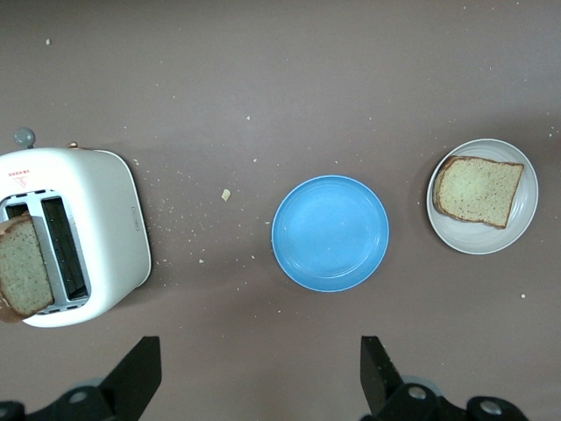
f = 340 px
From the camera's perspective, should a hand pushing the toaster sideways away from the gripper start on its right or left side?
right

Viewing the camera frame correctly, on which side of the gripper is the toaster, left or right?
left

